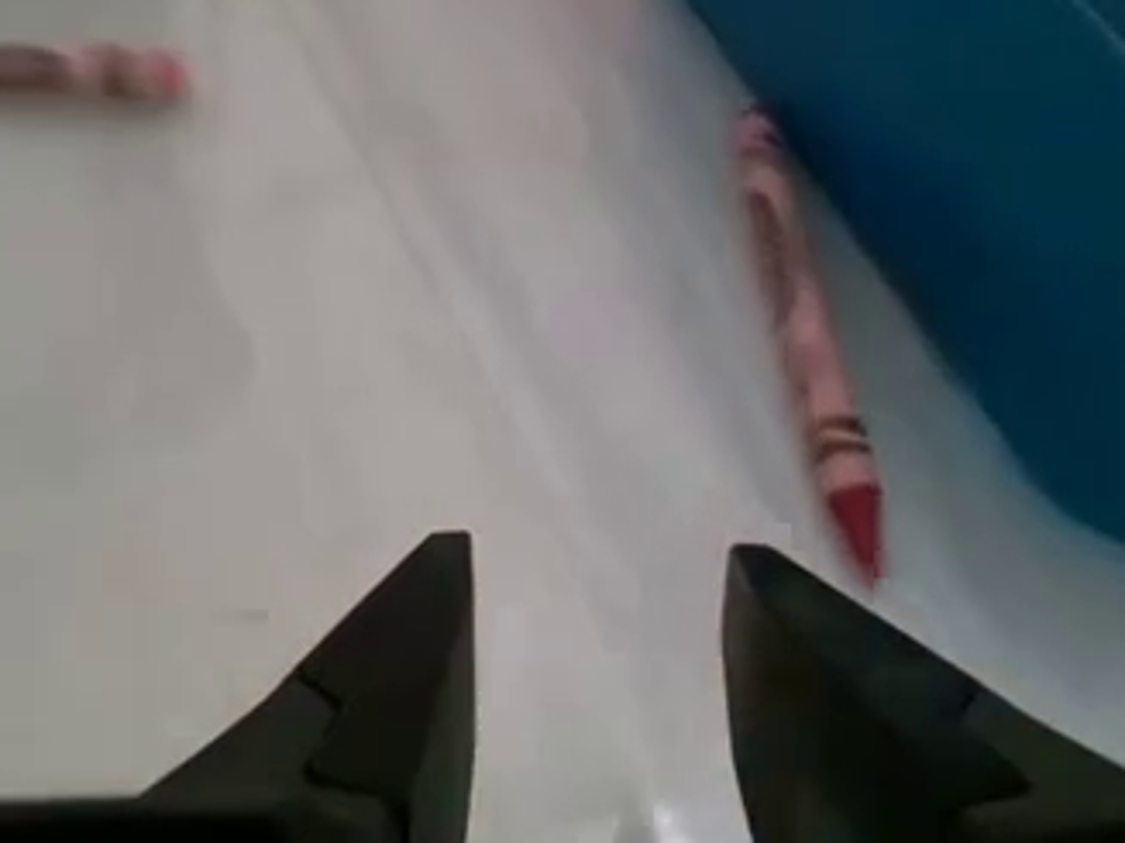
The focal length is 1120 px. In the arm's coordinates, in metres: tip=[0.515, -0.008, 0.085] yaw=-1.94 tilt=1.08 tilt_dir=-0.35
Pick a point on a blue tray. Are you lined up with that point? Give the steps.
Blue tray: pixel (1040, 190)
Where the gripper would land if lowered vertically: (586, 822)
Gap right in the image ≈ 0.062 m
Gap up in the image ≈ 0.061 m
Image right, in the arm's axes = (cos(yaw), sin(yaw)) = (cos(-1.94), sin(-1.94)) = (-0.361, -0.933)
Image up, in the arm's axes = (-sin(yaw), cos(yaw)) = (0.933, -0.361)
Move = gap right * image right + gap up * image up = 0.062 * (-0.361, -0.933) + 0.061 * (0.933, -0.361) = (0.035, -0.080) m
New position = tip + move = (0.515, -0.008) + (0.035, -0.080) = (0.550, -0.088) m
Distance to move = sqrt(0.035^2 + (-0.080)^2) = 0.087 m
Lined up (within 0.02 m)? 0.087 >= 0.02, so no
